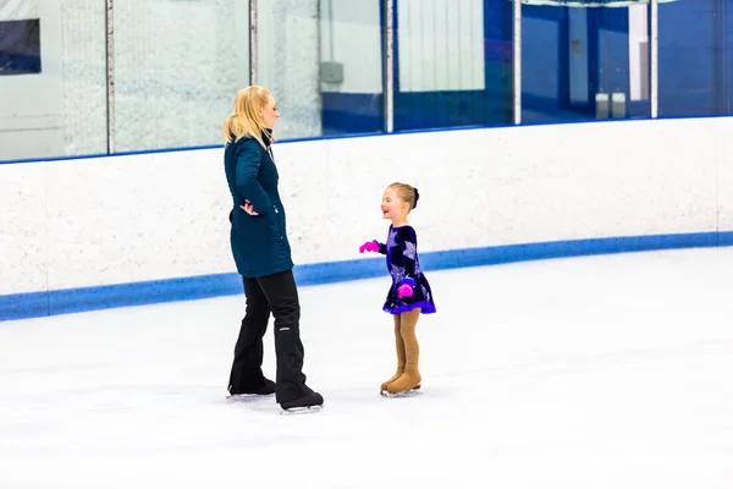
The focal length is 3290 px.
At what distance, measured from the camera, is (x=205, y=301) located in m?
18.5

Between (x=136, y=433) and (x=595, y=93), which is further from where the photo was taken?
(x=595, y=93)

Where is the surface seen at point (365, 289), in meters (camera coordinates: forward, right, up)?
(19.42, 0.00, -0.26)

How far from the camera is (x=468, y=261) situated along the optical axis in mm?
21297

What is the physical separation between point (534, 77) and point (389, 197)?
9675 mm

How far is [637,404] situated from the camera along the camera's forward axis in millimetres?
12633

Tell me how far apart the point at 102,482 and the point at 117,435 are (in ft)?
4.62

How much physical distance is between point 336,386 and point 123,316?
13.4 ft

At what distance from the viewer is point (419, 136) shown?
20844mm

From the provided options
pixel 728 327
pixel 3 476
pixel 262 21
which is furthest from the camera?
pixel 262 21

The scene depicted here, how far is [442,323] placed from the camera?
1683 cm

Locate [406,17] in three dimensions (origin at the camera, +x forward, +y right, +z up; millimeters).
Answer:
(21281, 257, 1465)

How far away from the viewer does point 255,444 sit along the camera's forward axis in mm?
11414

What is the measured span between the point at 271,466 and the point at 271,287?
170 centimetres

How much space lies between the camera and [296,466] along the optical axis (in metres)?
10.7

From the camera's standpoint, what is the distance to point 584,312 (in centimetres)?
1742

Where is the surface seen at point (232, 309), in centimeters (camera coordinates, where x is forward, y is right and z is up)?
(1791, -73, -36)

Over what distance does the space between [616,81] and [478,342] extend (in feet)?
25.1

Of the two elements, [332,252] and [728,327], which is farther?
[332,252]

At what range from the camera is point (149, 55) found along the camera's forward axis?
18.9m

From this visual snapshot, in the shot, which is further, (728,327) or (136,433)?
(728,327)

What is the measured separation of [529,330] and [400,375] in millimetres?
3282

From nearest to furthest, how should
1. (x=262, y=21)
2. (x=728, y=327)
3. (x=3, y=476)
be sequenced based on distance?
1. (x=3, y=476)
2. (x=728, y=327)
3. (x=262, y=21)
